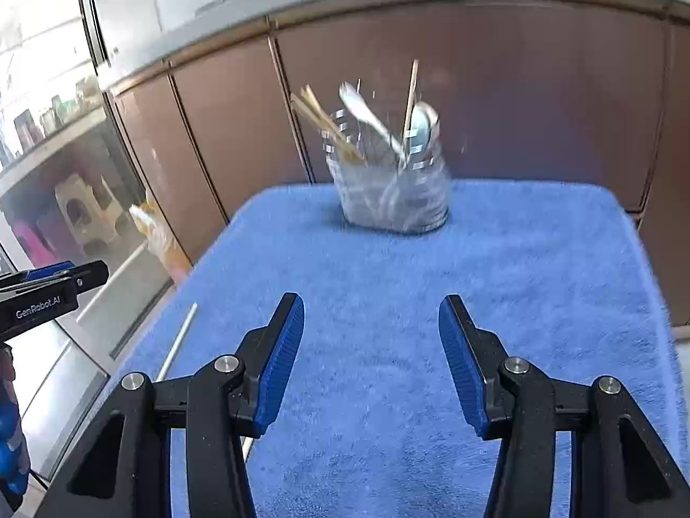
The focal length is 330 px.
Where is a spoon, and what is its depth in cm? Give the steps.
Pixel: (356, 106)
Edges: (339, 85), (404, 162)
Span in pixels = √((404 − 339)² + (162 − 85)²) = 101 px
Physical span ≈ 11.0 cm
Depth = focal length × physical span / span in pixels = 330 × 11.0 / 101 = 35.9 cm
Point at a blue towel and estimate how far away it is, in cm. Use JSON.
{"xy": [370, 453], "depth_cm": 19.7}
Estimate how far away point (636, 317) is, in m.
0.226
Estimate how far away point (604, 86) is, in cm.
32.3
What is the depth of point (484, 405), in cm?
6.5
